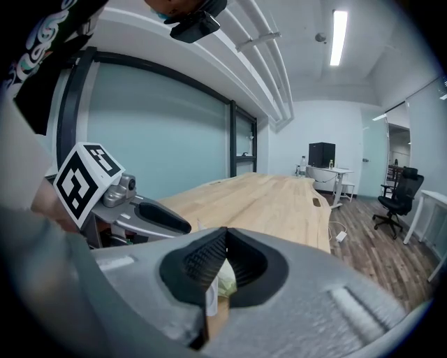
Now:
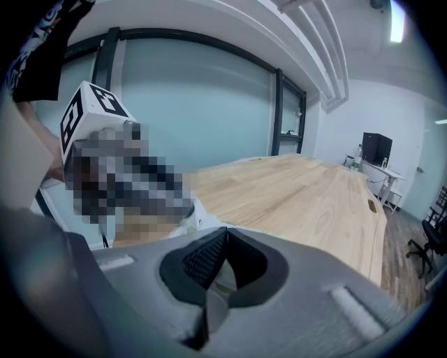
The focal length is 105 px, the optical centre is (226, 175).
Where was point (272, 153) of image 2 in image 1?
[231, 174]
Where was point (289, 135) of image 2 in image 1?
[244, 157]
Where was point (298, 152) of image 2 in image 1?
[254, 170]
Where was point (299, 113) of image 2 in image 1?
[252, 137]
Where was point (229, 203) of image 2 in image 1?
[196, 223]
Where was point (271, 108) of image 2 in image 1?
[226, 135]
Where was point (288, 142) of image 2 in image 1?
[243, 163]
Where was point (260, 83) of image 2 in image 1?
[216, 114]
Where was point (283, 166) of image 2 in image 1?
[238, 186]
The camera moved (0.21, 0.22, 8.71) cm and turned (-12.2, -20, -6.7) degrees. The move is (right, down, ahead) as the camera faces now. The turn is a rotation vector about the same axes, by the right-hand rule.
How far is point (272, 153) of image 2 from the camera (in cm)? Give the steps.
In image 1: (231, 174)
Lens distortion: small
With the camera's turn undone = (231, 174) rotated by (12.2, 20, 6.7) degrees = (272, 153)
Parallax in x = 272 - 272 = 0 px, too small to triangulate
Depth ≈ 138.4 cm
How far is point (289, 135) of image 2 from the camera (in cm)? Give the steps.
In image 1: (244, 157)
Lens distortion: too large to triangulate
Depth ≈ 147.9 cm
